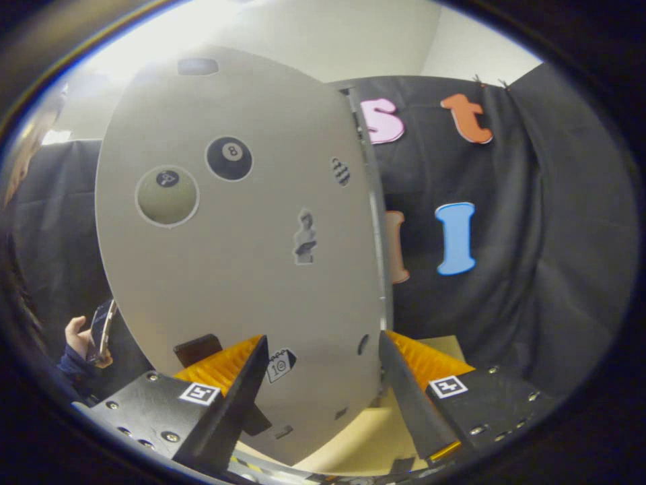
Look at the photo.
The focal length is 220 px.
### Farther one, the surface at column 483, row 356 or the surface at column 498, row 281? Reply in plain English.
The surface at column 483, row 356 is the farther one.

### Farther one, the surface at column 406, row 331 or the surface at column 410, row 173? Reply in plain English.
The surface at column 406, row 331 is the farther one.

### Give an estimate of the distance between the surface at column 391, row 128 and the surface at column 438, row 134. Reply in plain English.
About 16.5 cm apart.

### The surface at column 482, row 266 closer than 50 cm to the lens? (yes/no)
no

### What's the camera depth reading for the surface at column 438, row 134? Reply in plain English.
Depth: 59.6 cm.

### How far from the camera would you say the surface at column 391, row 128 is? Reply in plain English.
The camera is 64.1 cm from the surface at column 391, row 128.

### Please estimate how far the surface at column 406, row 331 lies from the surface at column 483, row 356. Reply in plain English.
That's roughly 49.7 cm.

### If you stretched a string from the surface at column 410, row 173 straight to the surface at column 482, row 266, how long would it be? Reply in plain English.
About 47.7 cm apart.

